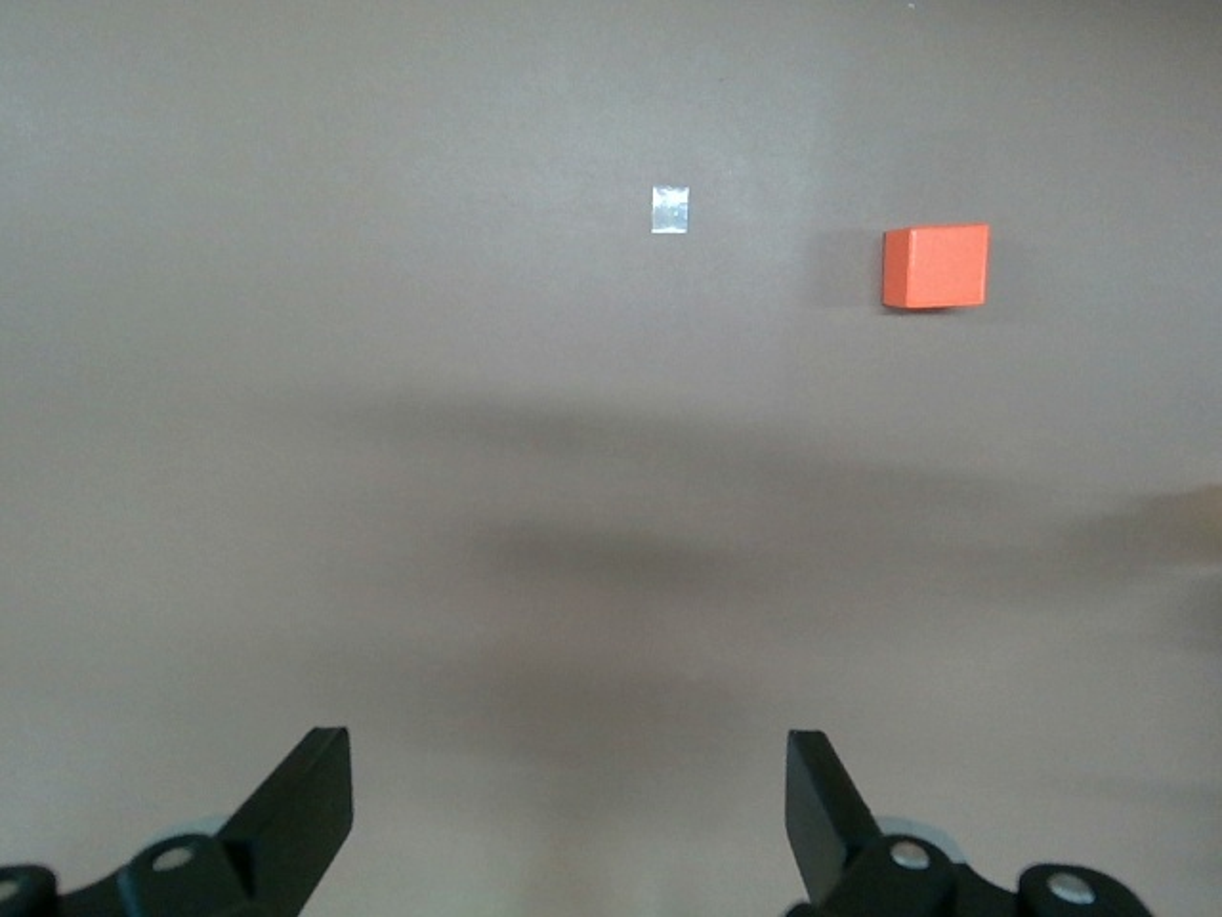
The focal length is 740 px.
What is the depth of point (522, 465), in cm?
54.3
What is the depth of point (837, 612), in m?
0.57
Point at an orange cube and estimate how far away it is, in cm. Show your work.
Location: (936, 266)
Endpoints: (935, 226), (935, 306)
Size in the image = 306 - 226 = 80 px
Physical size ≈ 4.9 cm
Depth = focal length · physical size / size in the image = 740 · 4.9 / 80 = 45.3 cm
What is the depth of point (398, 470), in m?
0.55
